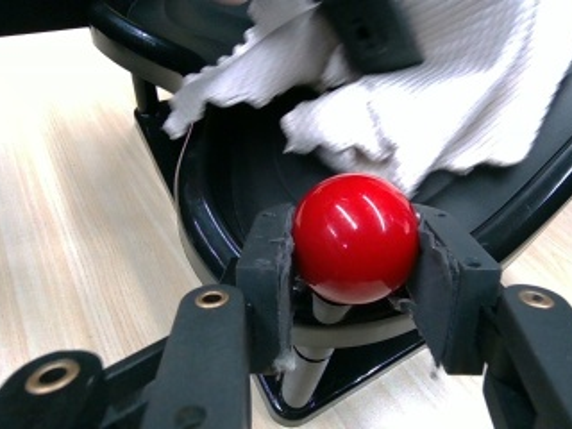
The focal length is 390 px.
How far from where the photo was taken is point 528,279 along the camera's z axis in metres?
0.262

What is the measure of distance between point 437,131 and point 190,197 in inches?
3.40

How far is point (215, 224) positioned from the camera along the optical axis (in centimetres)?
12.5

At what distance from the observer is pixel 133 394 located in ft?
0.206

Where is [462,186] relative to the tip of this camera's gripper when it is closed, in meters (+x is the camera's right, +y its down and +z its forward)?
(0.039, -0.015, 0.010)

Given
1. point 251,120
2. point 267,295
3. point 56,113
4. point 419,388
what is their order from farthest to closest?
point 56,113 > point 419,388 > point 251,120 > point 267,295

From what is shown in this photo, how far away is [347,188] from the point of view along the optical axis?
3.32 inches

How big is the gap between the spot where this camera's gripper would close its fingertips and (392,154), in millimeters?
32

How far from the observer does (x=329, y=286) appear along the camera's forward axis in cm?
8.3

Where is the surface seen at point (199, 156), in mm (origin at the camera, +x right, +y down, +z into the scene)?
(-32, -22, 150)

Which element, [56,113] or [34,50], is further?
[34,50]

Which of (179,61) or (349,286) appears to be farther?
(179,61)

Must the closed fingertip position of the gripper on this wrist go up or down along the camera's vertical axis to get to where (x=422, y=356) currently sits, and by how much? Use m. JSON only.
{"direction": "down", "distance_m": 0.076}

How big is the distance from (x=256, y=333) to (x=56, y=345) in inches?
7.20

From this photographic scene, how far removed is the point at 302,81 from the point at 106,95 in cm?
27.7

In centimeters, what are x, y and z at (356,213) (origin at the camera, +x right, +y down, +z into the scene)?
(1.5, 0.0, 8.1)

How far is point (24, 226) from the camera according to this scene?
0.257 metres

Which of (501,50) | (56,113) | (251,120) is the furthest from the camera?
(56,113)

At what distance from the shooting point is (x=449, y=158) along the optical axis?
0.122 metres

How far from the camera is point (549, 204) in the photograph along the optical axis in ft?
0.332

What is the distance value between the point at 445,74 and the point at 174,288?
0.609 ft

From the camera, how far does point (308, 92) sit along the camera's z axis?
0.150m

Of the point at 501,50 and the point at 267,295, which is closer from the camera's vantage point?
the point at 267,295

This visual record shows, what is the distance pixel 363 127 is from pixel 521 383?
89mm

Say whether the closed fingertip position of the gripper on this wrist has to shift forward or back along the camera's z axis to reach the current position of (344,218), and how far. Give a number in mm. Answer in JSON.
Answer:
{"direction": "back", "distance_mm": 30}

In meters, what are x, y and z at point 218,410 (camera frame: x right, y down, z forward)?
(-0.008, 0.023, 0.047)

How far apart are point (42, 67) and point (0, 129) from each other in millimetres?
94
